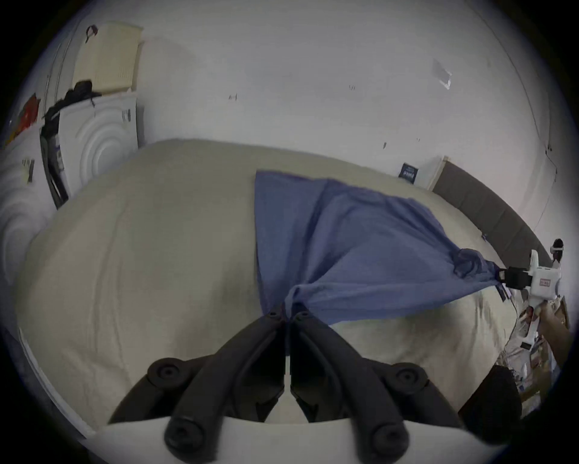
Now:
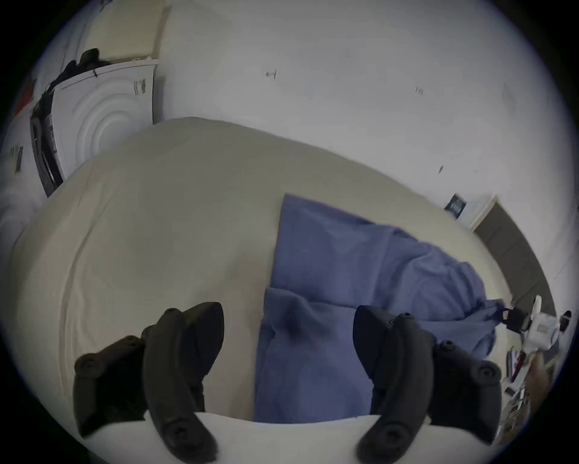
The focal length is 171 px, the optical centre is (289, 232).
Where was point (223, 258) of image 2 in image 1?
[229, 201]
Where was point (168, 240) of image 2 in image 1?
[192, 199]
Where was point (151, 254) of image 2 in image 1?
[183, 206]
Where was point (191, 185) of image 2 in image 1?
[196, 175]
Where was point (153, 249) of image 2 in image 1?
[184, 204]
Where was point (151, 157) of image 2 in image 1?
[156, 165]
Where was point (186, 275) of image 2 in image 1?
[209, 210]
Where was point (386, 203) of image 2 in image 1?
[334, 173]
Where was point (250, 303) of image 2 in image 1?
[249, 215]
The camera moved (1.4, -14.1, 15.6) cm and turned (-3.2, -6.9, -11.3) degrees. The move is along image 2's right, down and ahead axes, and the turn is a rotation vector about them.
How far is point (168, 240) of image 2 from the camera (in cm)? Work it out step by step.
Match in image 1: (192, 199)
Lens distortion: too large to triangulate
Depth ≈ 19.8 cm
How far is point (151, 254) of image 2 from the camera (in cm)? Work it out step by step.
Match in image 1: (183, 206)
Lens distortion: too large to triangulate
Depth ≈ 17.6 cm
